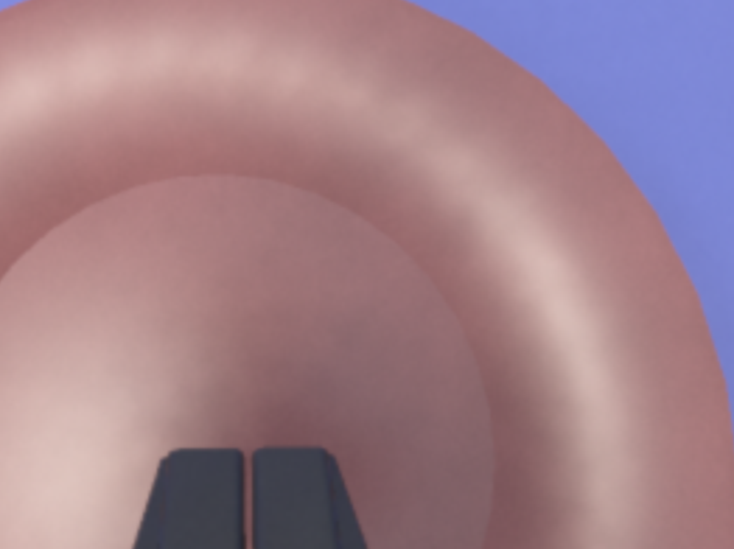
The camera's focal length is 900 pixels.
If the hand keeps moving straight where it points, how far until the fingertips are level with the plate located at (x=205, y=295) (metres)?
0.076
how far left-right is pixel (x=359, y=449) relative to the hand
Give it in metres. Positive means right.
0.023
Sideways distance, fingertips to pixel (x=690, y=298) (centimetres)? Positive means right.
8.4
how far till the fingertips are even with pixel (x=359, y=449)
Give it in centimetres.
6.0
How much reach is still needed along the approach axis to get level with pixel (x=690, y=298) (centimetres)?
6.6
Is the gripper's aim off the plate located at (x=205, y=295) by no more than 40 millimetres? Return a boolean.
True
